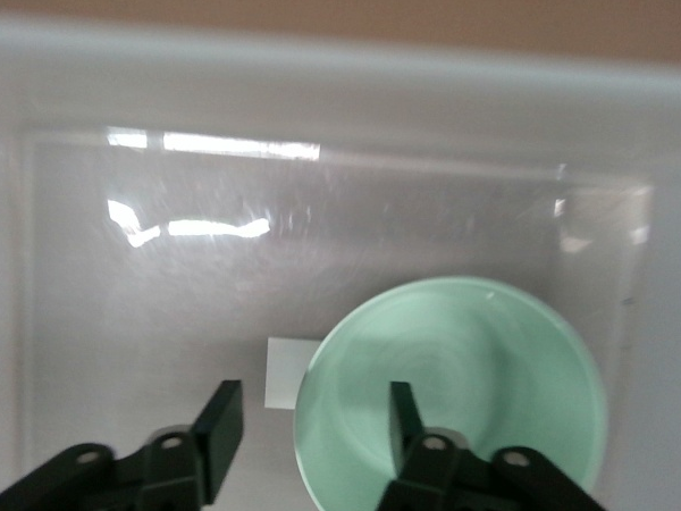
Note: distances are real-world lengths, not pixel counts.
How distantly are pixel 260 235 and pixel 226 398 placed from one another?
0.085 meters

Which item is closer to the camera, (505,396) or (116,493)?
(116,493)

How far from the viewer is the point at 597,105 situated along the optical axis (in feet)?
0.660

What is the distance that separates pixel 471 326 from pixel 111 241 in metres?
0.177

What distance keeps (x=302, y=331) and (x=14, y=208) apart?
0.145 m

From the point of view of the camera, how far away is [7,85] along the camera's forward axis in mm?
194

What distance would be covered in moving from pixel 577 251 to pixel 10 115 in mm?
265

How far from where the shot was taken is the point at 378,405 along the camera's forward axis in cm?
21.8

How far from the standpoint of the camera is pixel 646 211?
0.206 metres

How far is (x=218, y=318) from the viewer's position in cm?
21.2

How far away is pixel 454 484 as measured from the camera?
0.342 feet

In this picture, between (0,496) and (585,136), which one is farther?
(585,136)

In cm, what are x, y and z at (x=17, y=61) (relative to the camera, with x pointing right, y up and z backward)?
(-14.4, 8.6, -19.5)

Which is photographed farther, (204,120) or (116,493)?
(204,120)

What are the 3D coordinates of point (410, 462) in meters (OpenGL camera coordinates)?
(0.017, -0.050, -0.106)

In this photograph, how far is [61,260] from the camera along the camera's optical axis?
20.8 centimetres

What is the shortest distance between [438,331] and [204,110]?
0.150 meters

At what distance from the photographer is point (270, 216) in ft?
0.678

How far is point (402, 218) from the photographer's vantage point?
0.680 ft

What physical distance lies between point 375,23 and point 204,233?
0.124 meters

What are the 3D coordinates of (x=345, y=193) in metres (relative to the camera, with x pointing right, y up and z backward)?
(0.002, 0.029, -0.205)
